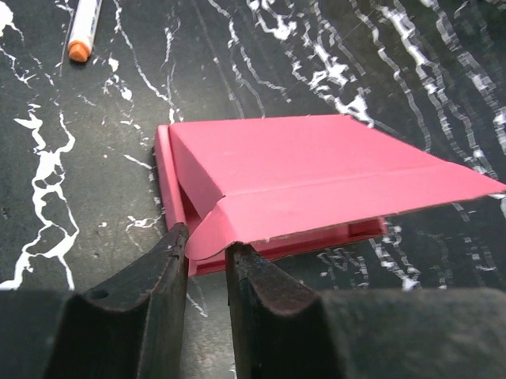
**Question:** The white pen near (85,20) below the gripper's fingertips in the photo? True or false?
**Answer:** False.

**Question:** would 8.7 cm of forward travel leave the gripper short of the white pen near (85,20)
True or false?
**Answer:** true

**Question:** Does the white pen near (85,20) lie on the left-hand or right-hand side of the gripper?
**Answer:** The answer is left.

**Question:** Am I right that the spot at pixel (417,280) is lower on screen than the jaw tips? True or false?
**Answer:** True.

